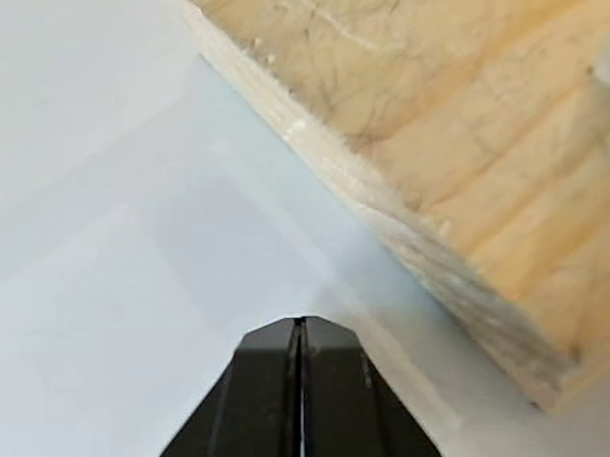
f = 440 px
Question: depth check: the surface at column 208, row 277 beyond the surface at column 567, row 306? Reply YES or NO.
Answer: YES

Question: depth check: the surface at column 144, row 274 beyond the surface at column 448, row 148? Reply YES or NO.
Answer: YES

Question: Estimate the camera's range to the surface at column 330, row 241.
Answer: Approximately 119 mm.

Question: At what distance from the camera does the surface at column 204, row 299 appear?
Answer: 115 mm or so.

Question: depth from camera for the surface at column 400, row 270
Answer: 113 mm, roughly.

